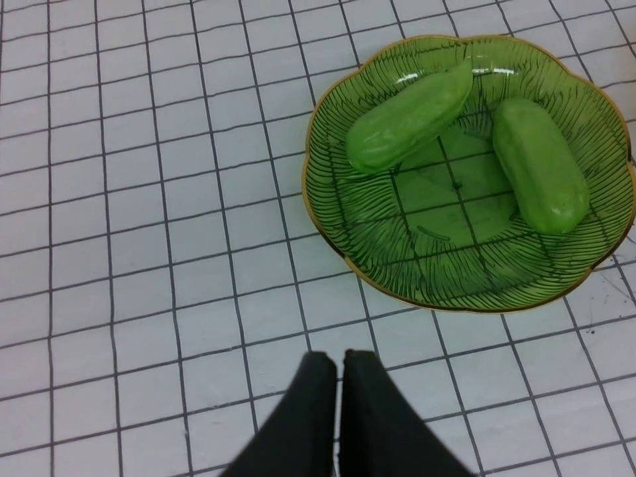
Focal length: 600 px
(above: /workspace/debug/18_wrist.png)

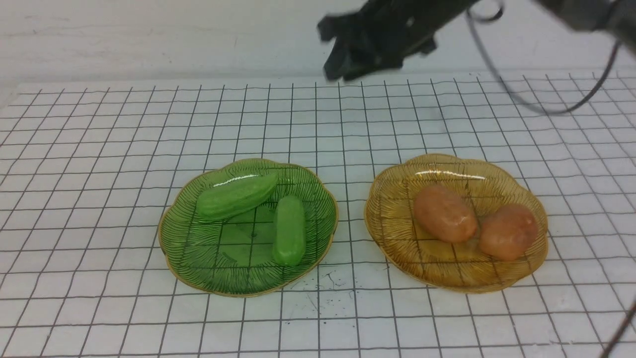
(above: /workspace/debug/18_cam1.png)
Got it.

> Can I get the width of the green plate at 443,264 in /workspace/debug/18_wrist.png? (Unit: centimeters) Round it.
Approximately 24 centimetres.
